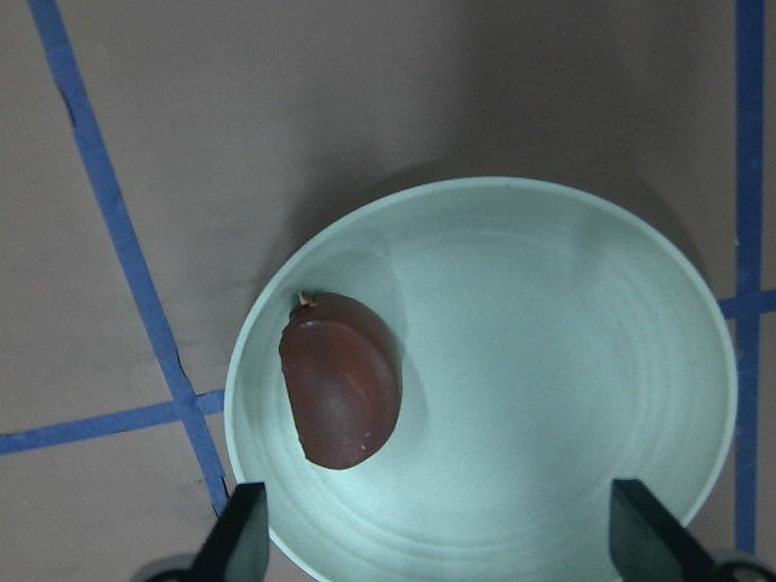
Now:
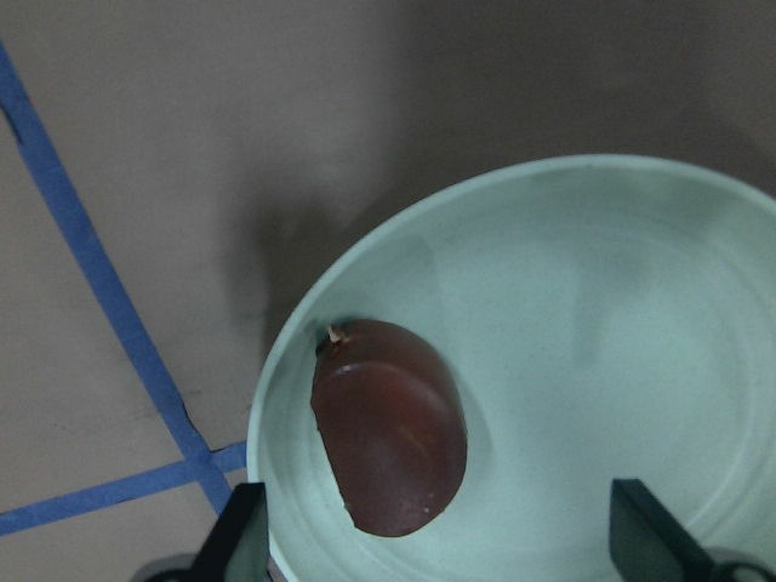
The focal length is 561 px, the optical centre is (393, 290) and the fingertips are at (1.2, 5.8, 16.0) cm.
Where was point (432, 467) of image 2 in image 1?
[370, 412]
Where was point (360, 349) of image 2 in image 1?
[322, 311]
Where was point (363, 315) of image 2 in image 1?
[330, 290]
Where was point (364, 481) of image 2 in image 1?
[315, 417]
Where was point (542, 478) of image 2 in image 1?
[469, 443]
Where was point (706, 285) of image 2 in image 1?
[607, 293]
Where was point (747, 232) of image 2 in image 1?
[638, 253]
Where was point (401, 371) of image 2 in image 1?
[352, 331]
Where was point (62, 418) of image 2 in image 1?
[76, 355]
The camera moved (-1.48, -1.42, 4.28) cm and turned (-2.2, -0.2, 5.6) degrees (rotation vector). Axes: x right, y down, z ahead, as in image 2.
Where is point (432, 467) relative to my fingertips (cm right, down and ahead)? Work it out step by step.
In image 1: (370, 412)
Lens distortion: small
Corrected for the turn = (370, 412) rotated by (2.2, 0.2, -5.6) degrees = (383, 391)
Disparity in y = 391 - 467 = -76 px
Pixels from centre = 391 - 290 = 101 px
Depth = (focal length * move down - pixels from centre * move ahead) / disparity = (561 * (-1.42) - 101 * 4.28) / (-76) = (-796.62 - 432.28) / (-76) = -1228.9 / (-76) = 16.2 cm
Right of the camera = (x - centre x) * depth / focal length = (432 - 393) * 16.2 / 561 = 1.1 cm
Down from the camera = (y - centre y) * depth / focal length = (467 - 290) * 16.2 / 561 = 5.1 cm
Offset = (right, down, depth) - fingertips = (1.1, 5.1, 16.2) - (1.2, 5.8, 16.0) = (-0.1, -0.7, 0.2) cm
Would closing now pinch that exact spot? yes
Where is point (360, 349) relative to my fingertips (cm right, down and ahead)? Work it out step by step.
In image 1: (322, 311)
Lens distortion: small
Corrected for the turn = (322, 311) rotated by (2.2, 0.2, -5.6) degrees = (325, 296)
Disparity in y = 296 - 349 = -53 px
Pixels from centre = 296 - 290 = 6 px
Depth = (focal length * move down - pixels from centre * move ahead) / disparity = (561 * (-1.42) - 6 * 4.28) / (-53) = (-796.62 - 25.68) / (-53) = -822.3 / (-53) = 15.5 cm
Right of the camera = (x - centre x) * depth / focal length = (360 - 393) * 15.5 / 561 = -0.9 cm
Down from the camera = (y - centre y) * depth / focal length = (349 - 290) * 15.5 / 561 = 1.6 cm
Offset = (right, down, depth) - fingertips = (-0.9, 1.6, 15.5) - (1.2, 5.8, 16.0) = (-2.1, -4.2, -0.5) cm
Would closing now pinch that exact spot? no
